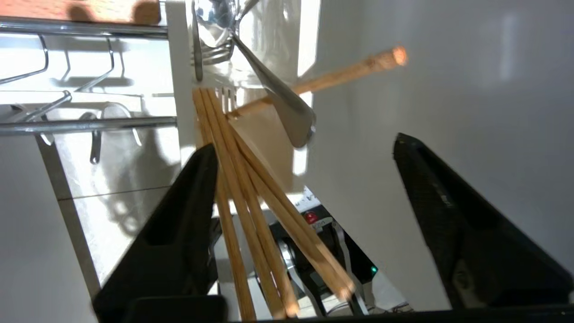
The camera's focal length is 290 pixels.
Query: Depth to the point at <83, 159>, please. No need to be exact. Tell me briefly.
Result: In camera coordinates, the point at <83, 159> has a depth of 68cm.
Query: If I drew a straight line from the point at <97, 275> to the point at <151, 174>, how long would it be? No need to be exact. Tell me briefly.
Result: The distance of the point at <97, 275> from the point at <151, 174> is about 34cm.
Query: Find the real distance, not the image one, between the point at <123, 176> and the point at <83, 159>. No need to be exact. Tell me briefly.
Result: The direct distance between the point at <123, 176> and the point at <83, 159> works out to 9cm.
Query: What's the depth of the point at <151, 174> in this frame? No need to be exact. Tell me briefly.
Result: In camera coordinates, the point at <151, 174> has a depth of 74cm.
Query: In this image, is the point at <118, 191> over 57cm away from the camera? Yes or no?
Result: yes
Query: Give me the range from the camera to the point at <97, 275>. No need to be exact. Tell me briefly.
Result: The depth of the point at <97, 275> is 80cm.
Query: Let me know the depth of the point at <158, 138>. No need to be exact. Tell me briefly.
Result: The point at <158, 138> is at a depth of 72cm.
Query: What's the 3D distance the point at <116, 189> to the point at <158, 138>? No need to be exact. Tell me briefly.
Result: A straight line from the point at <116, 189> to the point at <158, 138> would be 17cm long.
